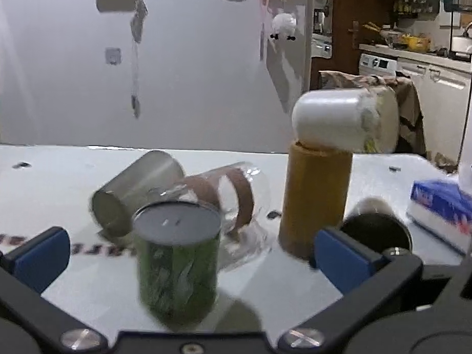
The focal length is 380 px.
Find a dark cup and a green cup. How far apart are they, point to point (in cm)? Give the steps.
Dark cup: at (377, 231), depth ≈ 31.4 cm
Green cup: at (179, 262), depth ≈ 26.7 cm
Difference across the image ≈ 17.8 cm
Depth difference = 31.4 − 26.7 = 4.7 cm
Straight-line distance = √(difference across the image² + depth difference²) = √(17.8² + 4.7²) = 18.4 cm
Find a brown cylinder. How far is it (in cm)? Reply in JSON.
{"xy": [316, 200], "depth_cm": 35.5}
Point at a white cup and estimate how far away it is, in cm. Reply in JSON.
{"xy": [344, 121], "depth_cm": 32.0}
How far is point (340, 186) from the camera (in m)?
0.351
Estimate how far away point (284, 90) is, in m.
1.237
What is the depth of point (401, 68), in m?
2.353
